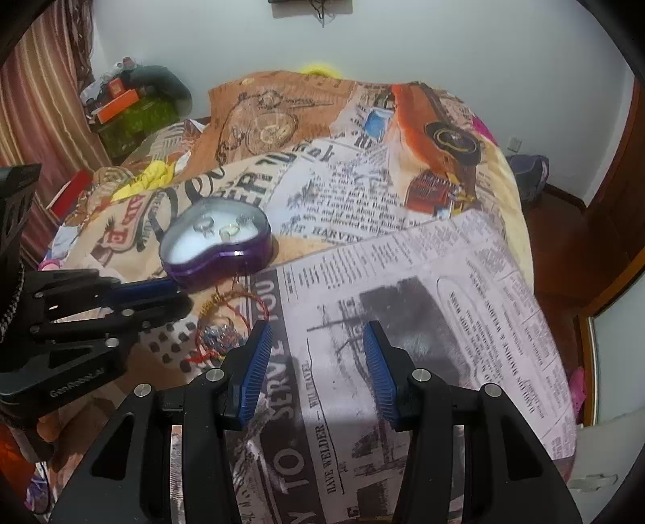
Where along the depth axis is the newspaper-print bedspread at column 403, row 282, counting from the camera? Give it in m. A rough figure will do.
0.19 metres
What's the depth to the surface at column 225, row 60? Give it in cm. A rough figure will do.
104 centimetres
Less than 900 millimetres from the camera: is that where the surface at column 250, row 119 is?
yes
